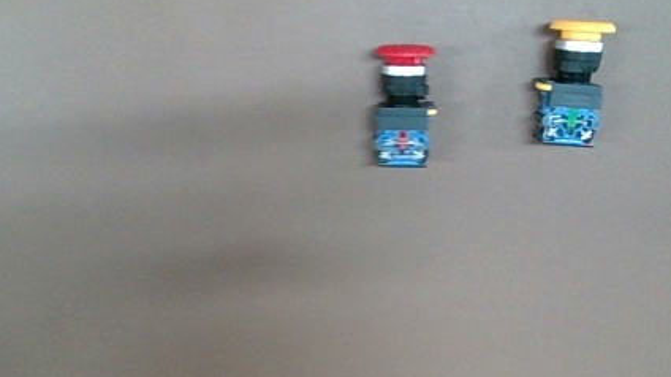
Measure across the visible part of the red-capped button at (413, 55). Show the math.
True span ≈ 3.6 cm
Edges: (377, 55), (434, 55)
Span in the image = 434 − 377 = 57 px
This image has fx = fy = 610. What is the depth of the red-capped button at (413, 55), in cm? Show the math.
Distance = focal length × true span ÷ span in the image = 610 × 3.6 ÷ 57 = 38.5 cm
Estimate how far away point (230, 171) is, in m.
0.440
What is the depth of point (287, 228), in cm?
44.9
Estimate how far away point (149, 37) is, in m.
0.417
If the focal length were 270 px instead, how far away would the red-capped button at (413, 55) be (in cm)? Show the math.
Distance = focal length × true span ÷ span in the image = 270 × 3.6 ÷ 57 = 17.1 cm
